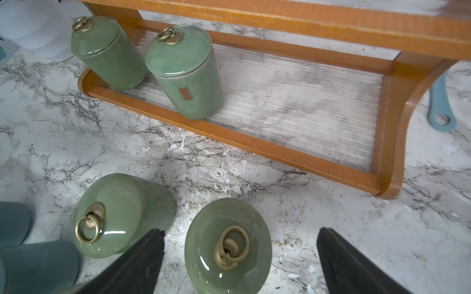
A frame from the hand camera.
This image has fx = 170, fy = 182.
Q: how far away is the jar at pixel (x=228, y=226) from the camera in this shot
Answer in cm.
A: 13.2 cm
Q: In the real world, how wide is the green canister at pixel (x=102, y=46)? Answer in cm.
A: 6.9 cm
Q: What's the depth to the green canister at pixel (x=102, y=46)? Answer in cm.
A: 21.8 cm
